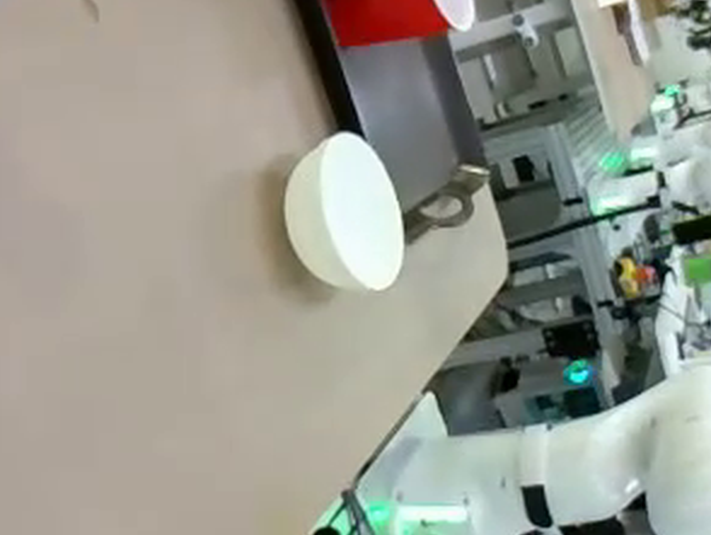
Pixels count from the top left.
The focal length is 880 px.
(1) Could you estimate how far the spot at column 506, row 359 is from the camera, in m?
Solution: 3.181 m.
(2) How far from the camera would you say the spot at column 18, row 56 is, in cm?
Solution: 46.0 cm.
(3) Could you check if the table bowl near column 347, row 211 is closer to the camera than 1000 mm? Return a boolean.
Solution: True
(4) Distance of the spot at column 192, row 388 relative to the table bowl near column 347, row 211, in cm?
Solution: 18.2 cm.
